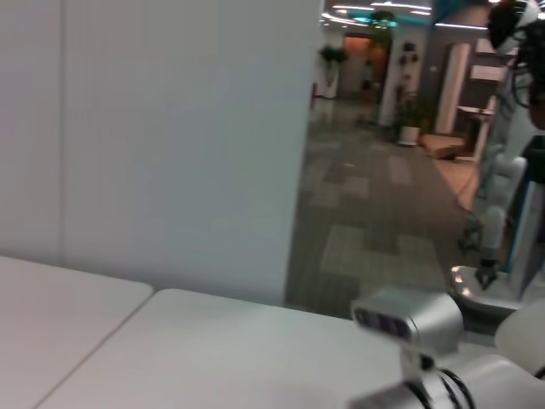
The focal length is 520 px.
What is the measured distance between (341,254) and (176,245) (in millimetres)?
2097

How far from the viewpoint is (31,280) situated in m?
0.810

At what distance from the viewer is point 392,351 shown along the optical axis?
2.304 ft

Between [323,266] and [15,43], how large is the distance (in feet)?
6.810

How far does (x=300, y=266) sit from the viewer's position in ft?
8.701

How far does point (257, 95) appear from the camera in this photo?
74.6 cm

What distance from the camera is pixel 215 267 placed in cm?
83.3

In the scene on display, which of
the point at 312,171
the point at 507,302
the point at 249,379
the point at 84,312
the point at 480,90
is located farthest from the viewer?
the point at 480,90

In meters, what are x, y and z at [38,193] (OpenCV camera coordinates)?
(-0.370, -0.022, 0.849)

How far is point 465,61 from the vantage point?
216.60 inches

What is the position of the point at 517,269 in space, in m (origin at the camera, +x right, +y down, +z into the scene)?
(0.985, 0.246, 2.063)

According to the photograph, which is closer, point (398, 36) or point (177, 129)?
point (177, 129)

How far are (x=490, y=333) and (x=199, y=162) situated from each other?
1750mm

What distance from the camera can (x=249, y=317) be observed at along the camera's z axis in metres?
0.758

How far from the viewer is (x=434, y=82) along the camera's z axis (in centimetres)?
573.6

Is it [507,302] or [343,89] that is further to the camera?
[343,89]

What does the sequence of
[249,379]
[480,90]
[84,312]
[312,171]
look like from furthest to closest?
[480,90], [312,171], [84,312], [249,379]

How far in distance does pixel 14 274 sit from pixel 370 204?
127.32 inches

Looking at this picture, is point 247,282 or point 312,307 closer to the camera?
point 247,282

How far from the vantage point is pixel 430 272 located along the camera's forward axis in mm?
2704

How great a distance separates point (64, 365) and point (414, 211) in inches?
133.52

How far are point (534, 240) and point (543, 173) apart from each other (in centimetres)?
27.1

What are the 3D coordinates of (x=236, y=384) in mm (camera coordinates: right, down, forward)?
(-35, 206, 603)
